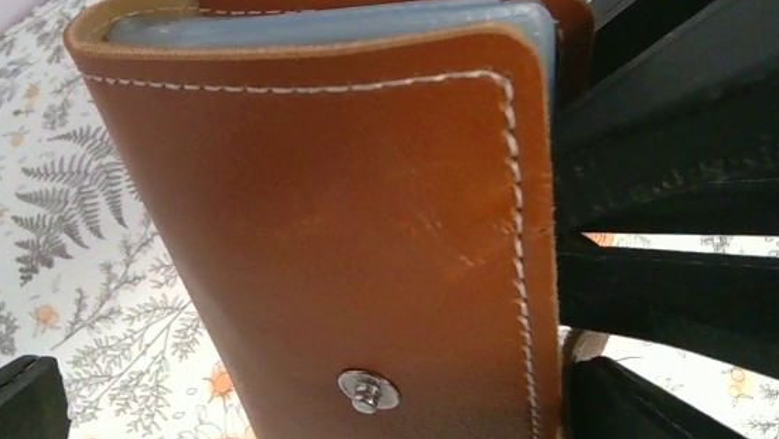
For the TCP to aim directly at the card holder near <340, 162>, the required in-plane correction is 0.3 centimeters right and 4.1 centimeters up.
